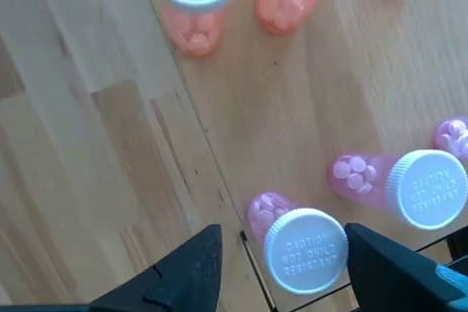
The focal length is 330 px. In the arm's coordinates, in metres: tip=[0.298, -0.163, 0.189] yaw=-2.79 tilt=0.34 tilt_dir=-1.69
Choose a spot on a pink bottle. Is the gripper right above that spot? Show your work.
Pink bottle: pixel (303, 249)
Where the gripper would land: (289, 235)
Gap right in the image ≈ 0.002 m
Gap up in the image ≈ -0.001 m
Image right, in the arm's axes = (cos(yaw), sin(yaw)) = (cos(-2.79), sin(-2.79)) = (-0.939, -0.344)
Image up, in the arm's axes = (-sin(yaw), cos(yaw)) = (0.344, -0.939)
Move = gap right × image right + gap up × image up = 0.002 × (-0.939, -0.344) + (-0.001) × (0.344, -0.939) = (-0.002, 0.000) m
Goal = tip + move = (0.298, -0.163) + (-0.002, 0.000) = (0.296, -0.163) m
Length of the move = √((-0.002)² + 0.000²) = 0.002 m
Lined up (within 0.02 m)? 0.002 < 0.02, so yes
